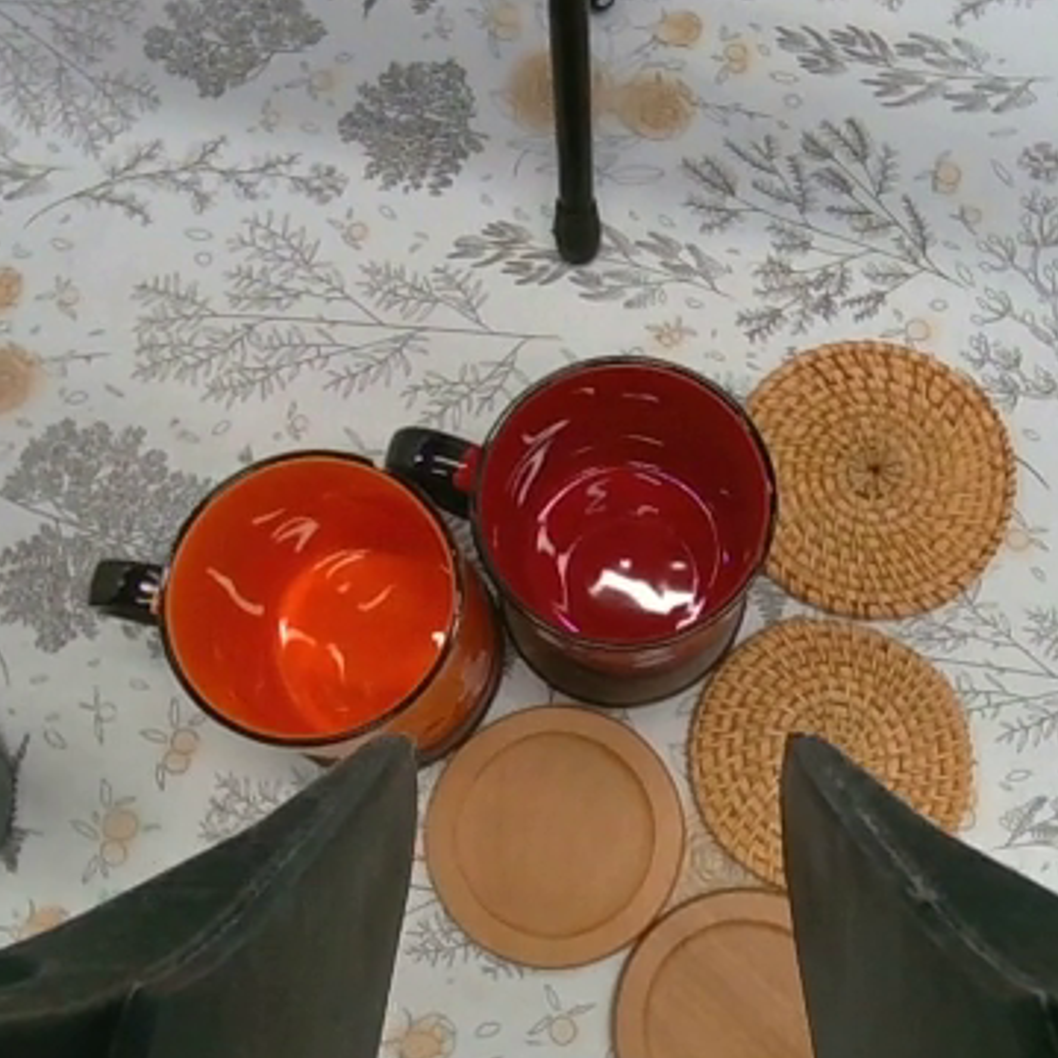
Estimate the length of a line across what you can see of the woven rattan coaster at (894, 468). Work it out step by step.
Actual size ≈ 10.6 cm
Edge pixels: (869, 342), (904, 616)
Size in pixels = √((904 - 869)² + (616 - 342)²) = 276 px
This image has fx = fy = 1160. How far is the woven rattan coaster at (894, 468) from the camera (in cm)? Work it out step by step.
Depth = focal length × actual size / size in pixels = 1160 × 10.6 / 276 = 44.6 cm
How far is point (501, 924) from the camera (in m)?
0.395
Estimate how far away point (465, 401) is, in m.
0.442
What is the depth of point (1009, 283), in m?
0.446
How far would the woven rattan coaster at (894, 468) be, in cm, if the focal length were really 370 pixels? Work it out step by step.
Depth = focal length × actual size / size in pixels = 370 × 10.6 / 276 = 14.2 cm
